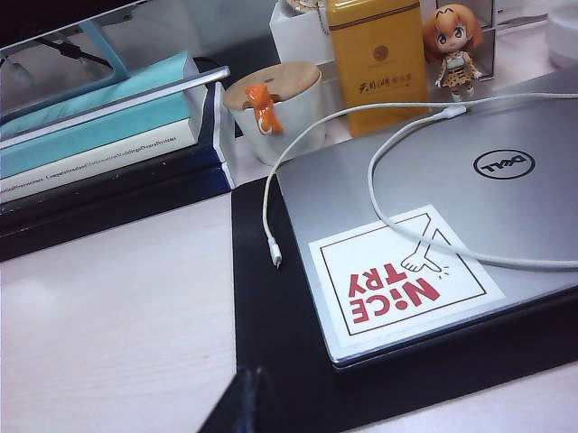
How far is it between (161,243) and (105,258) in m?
0.056

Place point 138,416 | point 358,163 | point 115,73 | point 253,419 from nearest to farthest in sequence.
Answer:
point 253,419
point 138,416
point 358,163
point 115,73

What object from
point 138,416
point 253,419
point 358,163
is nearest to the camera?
point 253,419

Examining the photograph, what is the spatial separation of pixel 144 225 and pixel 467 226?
1.008 feet

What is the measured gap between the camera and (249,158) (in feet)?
1.589

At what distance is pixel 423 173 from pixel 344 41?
0.161 m

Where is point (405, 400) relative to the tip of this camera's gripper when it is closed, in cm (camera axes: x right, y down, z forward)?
(6.5, 5.7, 11.2)

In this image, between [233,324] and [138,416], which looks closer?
[138,416]

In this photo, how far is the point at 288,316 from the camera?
0.270 metres

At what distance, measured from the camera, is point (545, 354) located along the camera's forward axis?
207 millimetres

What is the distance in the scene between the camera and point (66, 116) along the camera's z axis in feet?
1.443

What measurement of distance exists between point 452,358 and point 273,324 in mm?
110

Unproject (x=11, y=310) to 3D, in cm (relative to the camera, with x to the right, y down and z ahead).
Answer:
(-25.0, 8.5, 36.4)

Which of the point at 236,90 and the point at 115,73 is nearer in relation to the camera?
the point at 236,90

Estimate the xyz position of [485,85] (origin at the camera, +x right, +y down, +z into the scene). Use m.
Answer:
(0.220, -0.150, 0.475)

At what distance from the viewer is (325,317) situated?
0.779 feet

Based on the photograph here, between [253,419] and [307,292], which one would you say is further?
[307,292]

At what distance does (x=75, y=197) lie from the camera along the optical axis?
42.6 centimetres

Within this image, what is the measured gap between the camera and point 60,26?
1.377 ft

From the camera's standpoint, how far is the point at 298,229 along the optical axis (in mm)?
309

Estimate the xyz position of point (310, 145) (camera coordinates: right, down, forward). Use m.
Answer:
(0.017, -0.074, 0.437)

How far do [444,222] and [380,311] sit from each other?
8.4cm

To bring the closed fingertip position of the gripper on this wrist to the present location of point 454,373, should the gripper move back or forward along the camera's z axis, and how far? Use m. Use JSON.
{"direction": "forward", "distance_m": 0.116}

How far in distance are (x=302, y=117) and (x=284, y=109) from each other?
0.080 feet

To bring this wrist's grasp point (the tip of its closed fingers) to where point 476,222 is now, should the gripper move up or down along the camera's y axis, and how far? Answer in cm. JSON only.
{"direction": "up", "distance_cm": 3.3}

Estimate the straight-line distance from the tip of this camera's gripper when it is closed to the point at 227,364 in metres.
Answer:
0.175

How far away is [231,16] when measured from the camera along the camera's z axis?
0.598 metres
